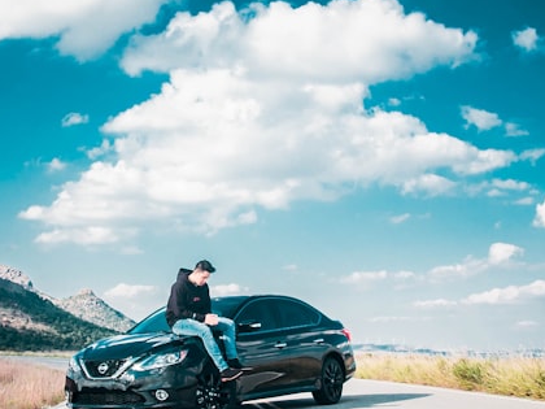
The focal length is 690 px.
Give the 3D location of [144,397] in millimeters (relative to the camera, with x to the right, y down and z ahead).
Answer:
(-1712, 2595, 8893)

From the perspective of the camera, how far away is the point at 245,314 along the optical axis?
11.0 m

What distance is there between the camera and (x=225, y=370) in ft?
32.4

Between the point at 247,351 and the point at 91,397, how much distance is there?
256cm

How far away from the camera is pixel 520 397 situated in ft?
44.1

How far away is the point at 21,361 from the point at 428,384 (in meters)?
24.3

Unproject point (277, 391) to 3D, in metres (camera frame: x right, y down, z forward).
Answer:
(0.06, 3.07, 11.04)

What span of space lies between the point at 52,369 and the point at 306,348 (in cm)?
1907

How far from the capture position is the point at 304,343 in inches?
464

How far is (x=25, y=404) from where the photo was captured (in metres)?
12.5

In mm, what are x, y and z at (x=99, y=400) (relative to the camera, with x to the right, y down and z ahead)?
(-2358, 2674, 9003)

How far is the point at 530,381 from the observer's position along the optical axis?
47.7ft

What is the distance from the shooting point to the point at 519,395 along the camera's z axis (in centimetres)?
1420

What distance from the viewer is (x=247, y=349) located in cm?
1053

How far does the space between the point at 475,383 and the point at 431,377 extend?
301cm

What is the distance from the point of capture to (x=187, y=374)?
365 inches
